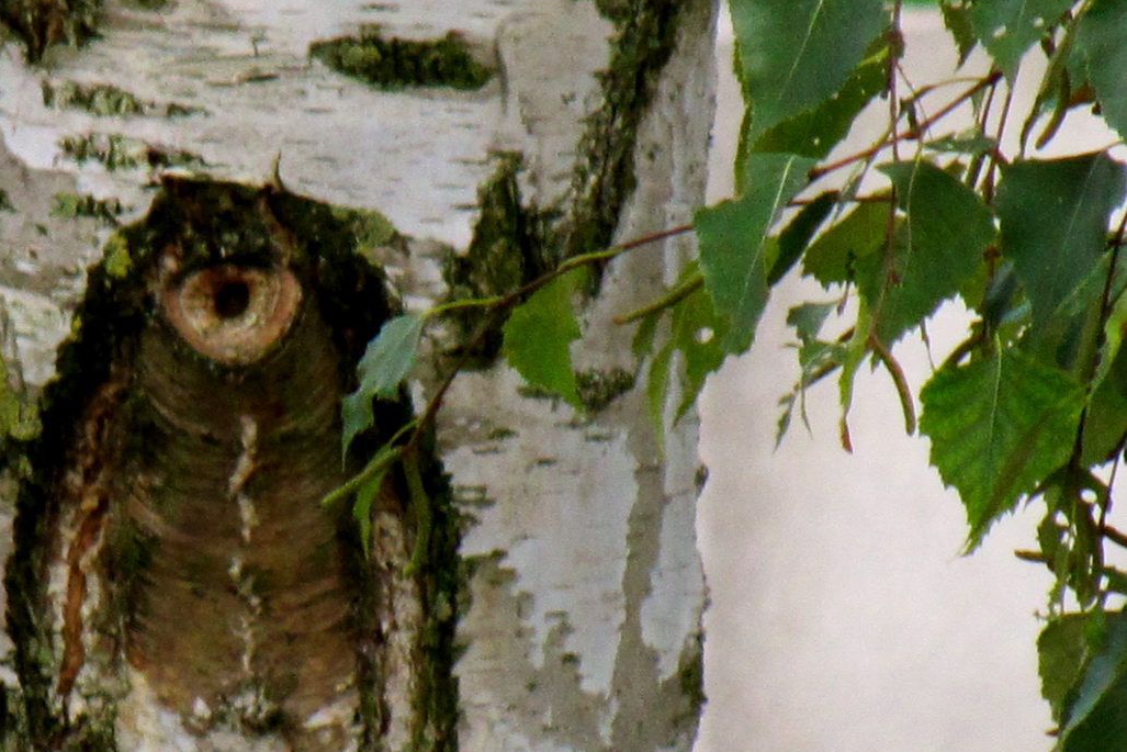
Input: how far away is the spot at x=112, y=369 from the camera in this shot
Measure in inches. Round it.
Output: It's 28 in away.
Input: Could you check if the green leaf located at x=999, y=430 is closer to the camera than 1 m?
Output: yes
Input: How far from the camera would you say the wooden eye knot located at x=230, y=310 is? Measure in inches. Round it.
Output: Roughly 27 in from the viewpoint.
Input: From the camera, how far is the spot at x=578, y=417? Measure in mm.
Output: Roughly 727 mm from the viewpoint.
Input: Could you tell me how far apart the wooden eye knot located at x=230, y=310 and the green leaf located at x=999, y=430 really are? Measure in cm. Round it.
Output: Around 22 cm.
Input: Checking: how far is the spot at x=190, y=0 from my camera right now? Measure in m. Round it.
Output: I'd estimate 0.70 m.
